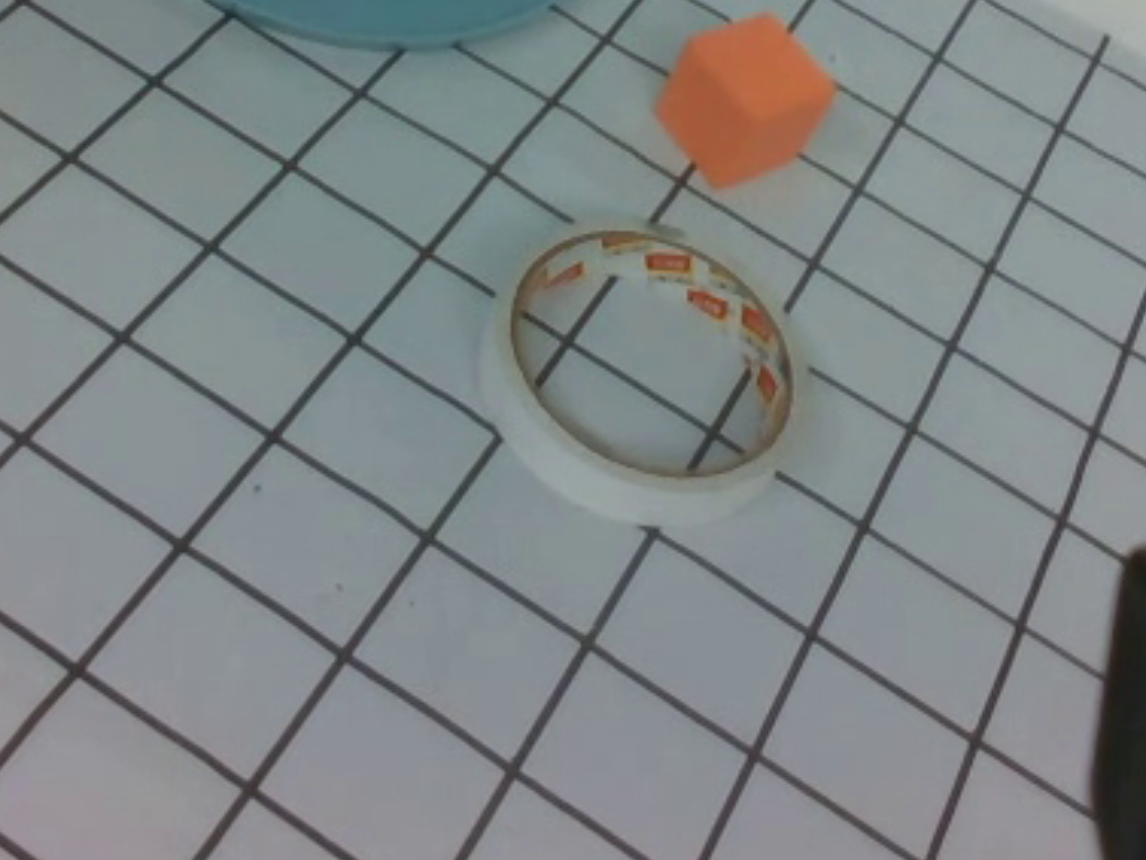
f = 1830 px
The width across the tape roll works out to 89 mm.
